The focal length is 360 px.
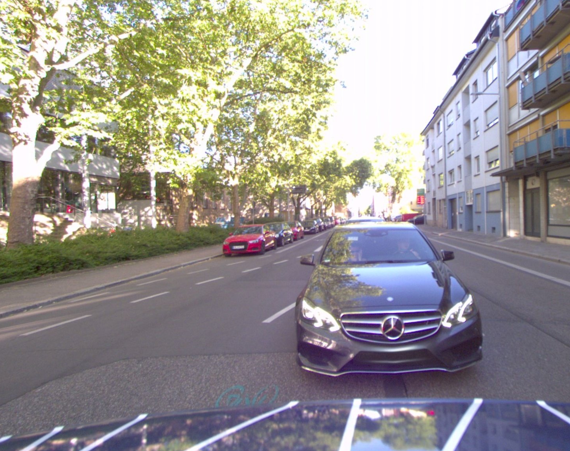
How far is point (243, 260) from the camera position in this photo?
16.3m

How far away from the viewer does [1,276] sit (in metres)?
10.4

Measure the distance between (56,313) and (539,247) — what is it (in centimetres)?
1674

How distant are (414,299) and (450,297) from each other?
48 cm

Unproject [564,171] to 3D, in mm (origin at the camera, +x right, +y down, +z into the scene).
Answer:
(11954, -2298, 13096)

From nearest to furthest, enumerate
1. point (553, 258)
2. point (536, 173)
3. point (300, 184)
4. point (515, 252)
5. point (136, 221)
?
point (553, 258) → point (515, 252) → point (536, 173) → point (136, 221) → point (300, 184)

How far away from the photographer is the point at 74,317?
7.86 m

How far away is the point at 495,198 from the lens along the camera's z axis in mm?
20899

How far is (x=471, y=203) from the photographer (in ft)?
85.3

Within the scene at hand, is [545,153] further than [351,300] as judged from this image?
Yes

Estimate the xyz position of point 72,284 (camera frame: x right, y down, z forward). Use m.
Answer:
(-5.60, 1.62, 11.39)

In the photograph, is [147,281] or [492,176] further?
[492,176]

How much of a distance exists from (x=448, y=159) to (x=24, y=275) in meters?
32.5

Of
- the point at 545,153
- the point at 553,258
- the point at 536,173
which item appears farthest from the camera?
the point at 536,173

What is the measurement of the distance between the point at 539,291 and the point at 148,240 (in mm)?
15096

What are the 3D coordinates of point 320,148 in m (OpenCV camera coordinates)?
(3.88, -7.68, 35.32)

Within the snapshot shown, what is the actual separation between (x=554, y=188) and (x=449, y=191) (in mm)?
18818

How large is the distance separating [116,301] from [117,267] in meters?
5.44

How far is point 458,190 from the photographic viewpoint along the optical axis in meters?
29.3

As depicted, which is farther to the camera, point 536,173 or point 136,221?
point 136,221

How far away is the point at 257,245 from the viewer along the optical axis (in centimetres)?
1659

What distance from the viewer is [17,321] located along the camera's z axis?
8054 millimetres

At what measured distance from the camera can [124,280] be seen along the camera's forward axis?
11.8 m
